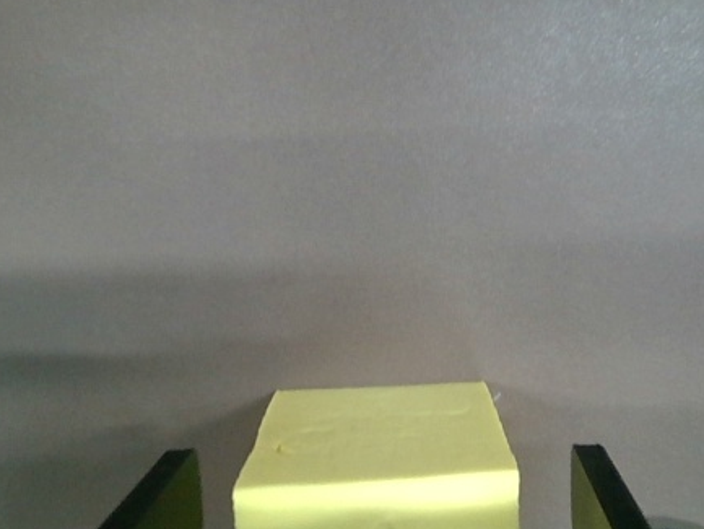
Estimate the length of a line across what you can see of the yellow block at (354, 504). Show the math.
Physical span ≈ 5.6 cm
Opposite edges: (234, 509), (515, 498)
Span in pixels = √((515 − 234)² + (509 − 498)²) = 281 px
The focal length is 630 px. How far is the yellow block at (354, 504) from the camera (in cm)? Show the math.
Distance = focal length × physical span ÷ span in pixels = 630 × 5.6 ÷ 281 = 12.6 cm
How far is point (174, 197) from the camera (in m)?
0.18
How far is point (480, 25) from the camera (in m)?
0.18
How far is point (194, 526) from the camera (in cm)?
14.5
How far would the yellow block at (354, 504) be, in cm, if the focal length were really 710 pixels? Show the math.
Distance = focal length × physical span ÷ span in pixels = 710 × 5.6 ÷ 281 = 14.1 cm
